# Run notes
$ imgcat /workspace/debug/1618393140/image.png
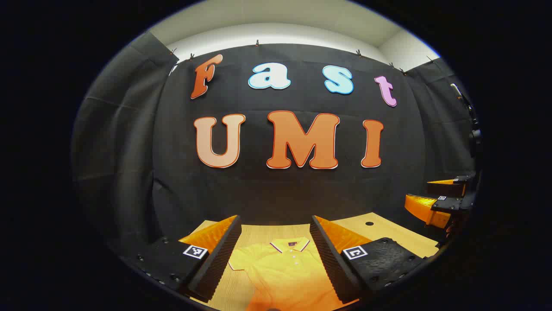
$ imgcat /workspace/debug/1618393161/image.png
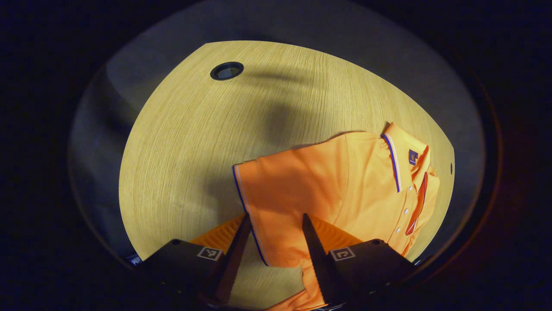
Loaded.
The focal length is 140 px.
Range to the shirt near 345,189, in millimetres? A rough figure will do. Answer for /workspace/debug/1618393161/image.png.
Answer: 152
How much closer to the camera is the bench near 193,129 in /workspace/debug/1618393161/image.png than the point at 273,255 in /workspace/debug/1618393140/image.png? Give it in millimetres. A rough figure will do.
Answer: 292
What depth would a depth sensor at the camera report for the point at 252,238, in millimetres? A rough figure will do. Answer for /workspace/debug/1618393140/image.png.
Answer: 596
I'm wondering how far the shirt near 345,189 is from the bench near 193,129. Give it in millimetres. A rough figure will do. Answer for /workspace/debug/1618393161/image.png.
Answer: 215
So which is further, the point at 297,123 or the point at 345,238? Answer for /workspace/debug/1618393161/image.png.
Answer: point at 297,123
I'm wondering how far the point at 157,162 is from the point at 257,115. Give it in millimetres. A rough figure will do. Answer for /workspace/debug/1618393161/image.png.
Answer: 166
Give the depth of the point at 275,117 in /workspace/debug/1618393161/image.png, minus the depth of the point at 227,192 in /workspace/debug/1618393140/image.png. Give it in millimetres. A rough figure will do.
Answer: -539
